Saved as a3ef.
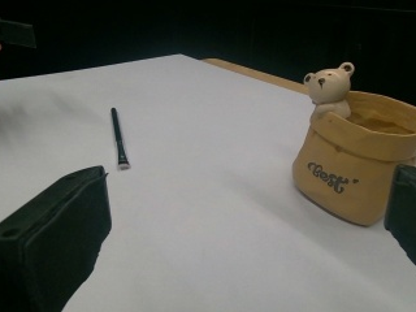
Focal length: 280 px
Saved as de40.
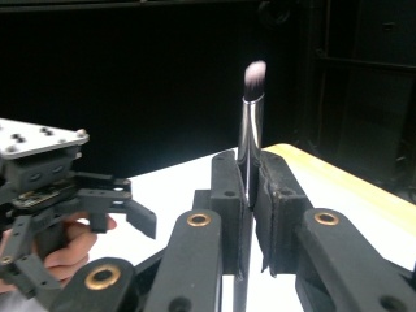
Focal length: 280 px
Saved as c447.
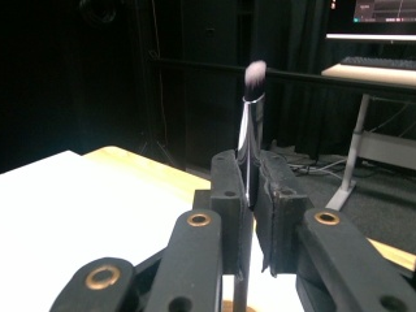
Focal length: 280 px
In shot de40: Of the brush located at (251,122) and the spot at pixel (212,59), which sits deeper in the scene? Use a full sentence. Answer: Comparing the spot at pixel (212,59) and the brush located at (251,122), the more distant object is the spot at pixel (212,59).
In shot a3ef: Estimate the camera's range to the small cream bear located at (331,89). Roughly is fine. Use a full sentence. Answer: The depth of the small cream bear located at (331,89) is 18cm.
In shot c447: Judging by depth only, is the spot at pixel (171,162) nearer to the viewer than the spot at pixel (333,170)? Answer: yes
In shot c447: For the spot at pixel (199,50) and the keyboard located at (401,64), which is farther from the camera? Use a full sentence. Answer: Of the spot at pixel (199,50) and the keyboard located at (401,64), the one farther from the camera is the spot at pixel (199,50).
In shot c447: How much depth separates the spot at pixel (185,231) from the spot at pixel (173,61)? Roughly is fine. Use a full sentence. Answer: The range offset of the spot at pixel (173,61) beyond the spot at pixel (185,231) is 126cm.
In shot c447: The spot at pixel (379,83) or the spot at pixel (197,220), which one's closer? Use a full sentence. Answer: Checking the spot at pixel (197,220) against the spot at pixel (379,83), the one with less depth is the spot at pixel (197,220).
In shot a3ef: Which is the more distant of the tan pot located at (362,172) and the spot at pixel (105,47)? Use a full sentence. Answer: Checking the tan pot located at (362,172) against the spot at pixel (105,47), the farther from the camera turns out to be the spot at pixel (105,47).
